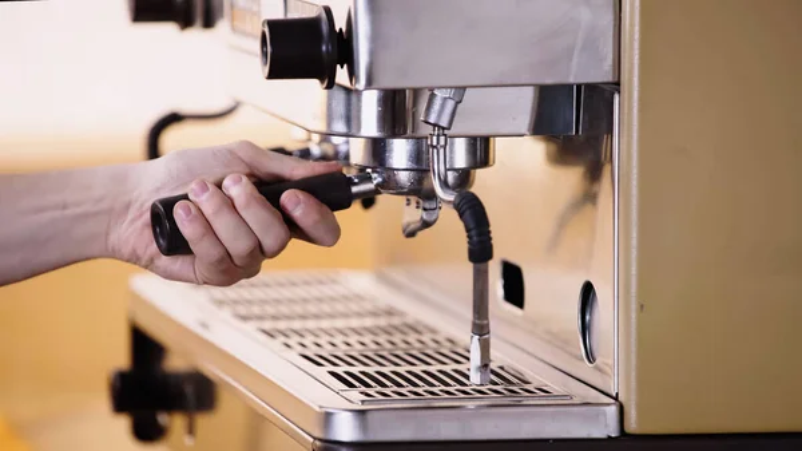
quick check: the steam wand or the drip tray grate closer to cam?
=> The steam wand
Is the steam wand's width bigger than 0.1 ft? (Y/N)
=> N
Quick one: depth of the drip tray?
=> About 5.1 ft
